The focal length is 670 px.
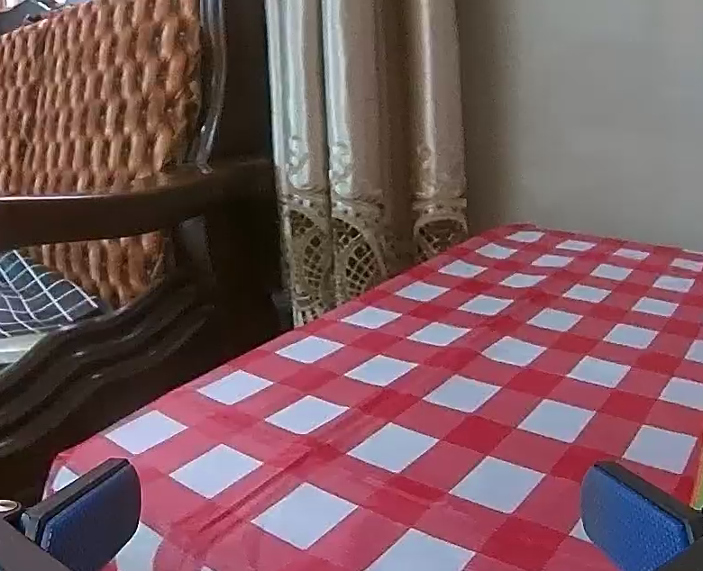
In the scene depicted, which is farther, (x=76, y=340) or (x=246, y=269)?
(x=246, y=269)

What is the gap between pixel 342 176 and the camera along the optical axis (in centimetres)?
68.7

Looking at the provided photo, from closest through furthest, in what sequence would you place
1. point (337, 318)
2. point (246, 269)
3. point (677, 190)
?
1. point (337, 318)
2. point (677, 190)
3. point (246, 269)

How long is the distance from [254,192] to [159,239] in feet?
0.434

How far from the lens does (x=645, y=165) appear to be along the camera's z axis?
0.640m

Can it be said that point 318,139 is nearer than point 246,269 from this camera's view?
Yes

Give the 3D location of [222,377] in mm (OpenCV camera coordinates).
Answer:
(-77, 54, 391)

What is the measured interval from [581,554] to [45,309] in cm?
80.0

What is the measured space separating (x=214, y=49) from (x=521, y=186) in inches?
15.93

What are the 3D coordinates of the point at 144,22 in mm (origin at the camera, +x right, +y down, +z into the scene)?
(-285, -364, 849)

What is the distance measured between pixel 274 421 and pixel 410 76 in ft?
1.549

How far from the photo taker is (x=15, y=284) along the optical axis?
933 millimetres

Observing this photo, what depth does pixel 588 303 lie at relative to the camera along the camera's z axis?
0.476 meters

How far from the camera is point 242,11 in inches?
30.05

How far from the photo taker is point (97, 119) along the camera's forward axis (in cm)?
91.3

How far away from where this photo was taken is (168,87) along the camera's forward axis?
31.80 inches

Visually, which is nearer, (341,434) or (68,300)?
(341,434)

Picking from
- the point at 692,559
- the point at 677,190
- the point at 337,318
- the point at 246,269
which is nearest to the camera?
the point at 692,559

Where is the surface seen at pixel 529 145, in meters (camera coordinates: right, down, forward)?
(0.197, -0.156, 0.719)

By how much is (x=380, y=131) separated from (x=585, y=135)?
0.218 m

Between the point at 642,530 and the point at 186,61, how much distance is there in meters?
0.805

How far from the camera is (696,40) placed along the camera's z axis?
1.879 ft

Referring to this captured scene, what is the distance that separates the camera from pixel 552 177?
2.334 ft
